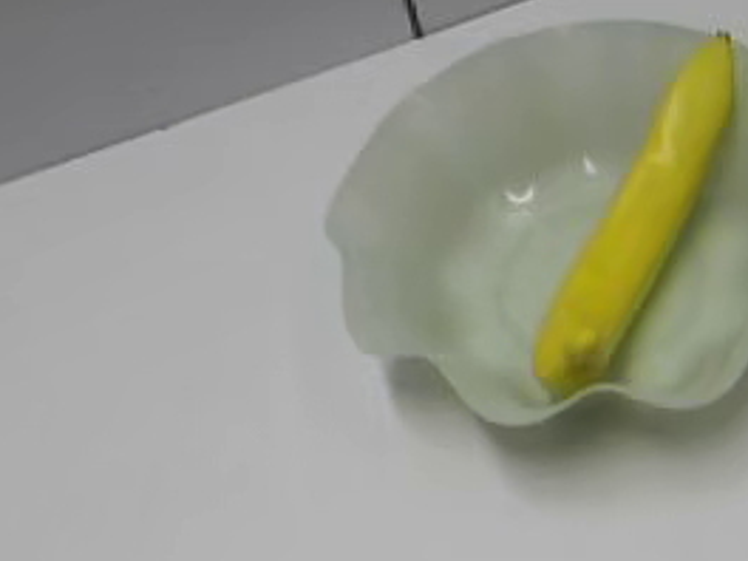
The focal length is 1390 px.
breadth of the yellow banana: 1 in
